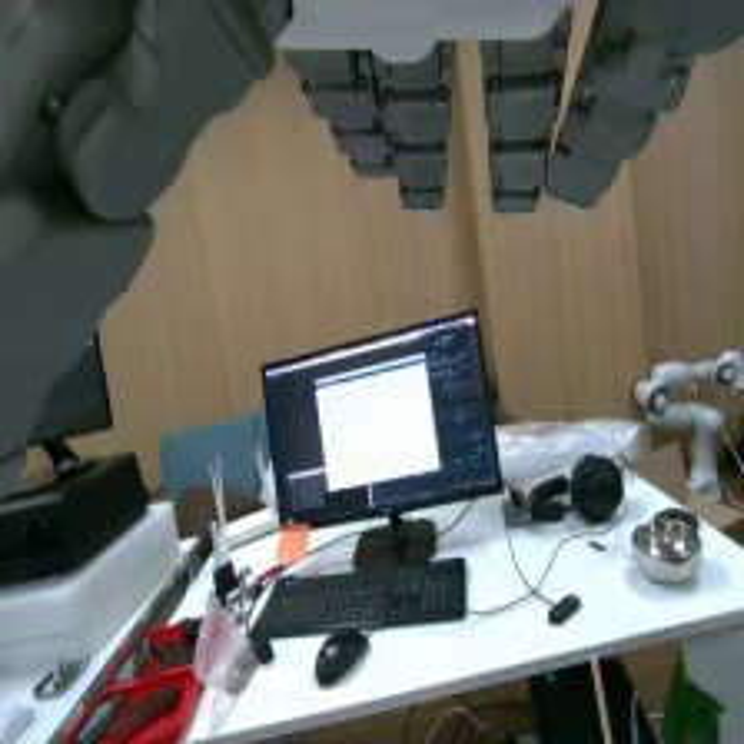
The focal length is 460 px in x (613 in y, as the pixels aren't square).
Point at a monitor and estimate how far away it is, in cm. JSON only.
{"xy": [390, 423], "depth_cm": 108.6}
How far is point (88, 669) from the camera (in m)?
0.97
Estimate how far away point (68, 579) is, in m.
1.01
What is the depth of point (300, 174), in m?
2.75
